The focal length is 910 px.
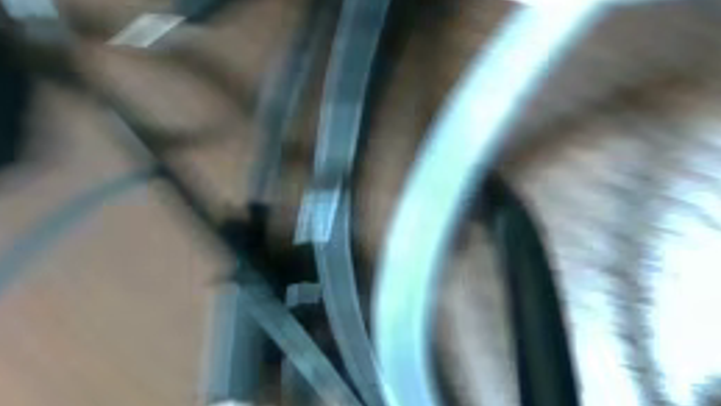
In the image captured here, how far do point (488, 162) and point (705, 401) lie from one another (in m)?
0.04

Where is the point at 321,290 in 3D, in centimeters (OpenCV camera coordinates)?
(-0.5, 1.3, 13.6)

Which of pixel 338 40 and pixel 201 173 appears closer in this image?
pixel 338 40

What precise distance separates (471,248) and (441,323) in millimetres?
12

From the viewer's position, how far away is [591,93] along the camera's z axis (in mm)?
98

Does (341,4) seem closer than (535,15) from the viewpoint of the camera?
No

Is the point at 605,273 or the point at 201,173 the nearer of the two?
the point at 605,273

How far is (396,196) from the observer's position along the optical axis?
122 mm

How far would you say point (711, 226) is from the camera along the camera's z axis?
9.0cm

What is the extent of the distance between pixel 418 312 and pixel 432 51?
3.5 cm

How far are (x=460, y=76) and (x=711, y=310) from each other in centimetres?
4.1

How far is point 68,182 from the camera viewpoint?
0.594ft

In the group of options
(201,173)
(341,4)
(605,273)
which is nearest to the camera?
(605,273)

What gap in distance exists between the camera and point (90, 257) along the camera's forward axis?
0.18m

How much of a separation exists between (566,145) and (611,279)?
0.02m

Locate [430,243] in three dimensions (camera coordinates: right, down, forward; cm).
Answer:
(0.9, 0.5, 11.9)

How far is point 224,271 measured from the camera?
15.2cm

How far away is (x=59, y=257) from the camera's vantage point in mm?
190

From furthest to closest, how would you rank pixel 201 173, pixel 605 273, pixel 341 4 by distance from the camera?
pixel 201 173 → pixel 341 4 → pixel 605 273

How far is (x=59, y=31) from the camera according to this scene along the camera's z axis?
0.17m

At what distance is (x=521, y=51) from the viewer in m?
0.10

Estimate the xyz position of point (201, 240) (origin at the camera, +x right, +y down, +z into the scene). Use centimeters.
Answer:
(-2.5, 0.7, 15.5)

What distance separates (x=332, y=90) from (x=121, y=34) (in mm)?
49
